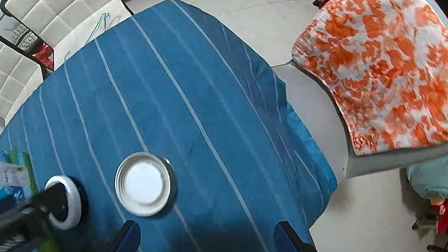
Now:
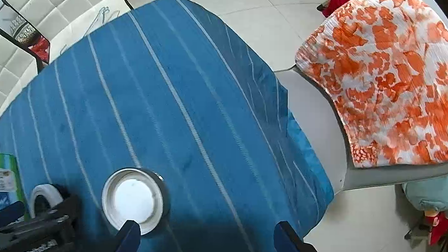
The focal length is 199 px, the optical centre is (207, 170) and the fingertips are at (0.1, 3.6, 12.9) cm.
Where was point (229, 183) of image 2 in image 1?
[232, 167]
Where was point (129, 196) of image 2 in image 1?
[139, 179]
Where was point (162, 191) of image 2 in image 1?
[169, 173]
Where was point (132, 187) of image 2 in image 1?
[142, 170]
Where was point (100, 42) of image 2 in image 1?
[107, 45]
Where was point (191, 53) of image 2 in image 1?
[191, 52]
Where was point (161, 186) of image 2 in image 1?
[169, 169]
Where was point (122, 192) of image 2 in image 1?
[133, 175]
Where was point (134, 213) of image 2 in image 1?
[144, 194]
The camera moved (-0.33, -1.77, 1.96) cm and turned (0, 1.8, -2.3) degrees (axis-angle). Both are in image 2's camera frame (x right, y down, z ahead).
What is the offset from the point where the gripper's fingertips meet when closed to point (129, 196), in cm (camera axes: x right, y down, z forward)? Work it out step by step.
Same point in image 1: (139, 179)
Lens distortion: small
With the camera's turn undone = (139, 179) rotated by (0, -1.8, 2.3) degrees = (132, 176)
Disparity in y = 176 - 196 = -20 px
Pixels from centre = 176 - 170 = 6 px
Depth = (focal length * move down - pixels from centre * move ahead) / disparity = (199 * (-1.77) - 6 * 1.96) / (-20) = (-352.23 - 11.76) / (-20) = -363.99 / (-20) = 18.2 cm
Right of the camera ~ -7.7 cm
Down from the camera ~ 2.5 cm
Offset = (right, down, depth) - fingertips = (-7.7, 2.5, 18.2) - (0.1, 3.6, 12.9) = (-7.8, -1.1, 5.3) cm
If I closed now, would that point be between the fingertips? no
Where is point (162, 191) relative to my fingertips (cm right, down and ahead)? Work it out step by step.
Same point in image 1: (169, 173)
Lens distortion: small
With the camera's turn undone = (169, 173) rotated by (0, -1.8, 2.3) degrees = (162, 171)
Disparity in y = 171 - 191 = -20 px
Pixels from centre = 171 - 170 = 1 px
Depth = (focal length * move down - pixels from centre * move ahead) / disparity = (199 * (-1.77) - 1 * 1.96) / (-20) = (-352.23 - 1.96) / (-20) = -354.19 / (-20) = 17.7 cm
Right of the camera ~ -4.2 cm
Down from the camera ~ 1.9 cm
Offset = (right, down, depth) - fingertips = (-4.2, 1.9, 17.7) - (0.1, 3.6, 12.9) = (-4.3, -1.7, 4.8) cm
If I closed now, would that point be between the fingertips? no
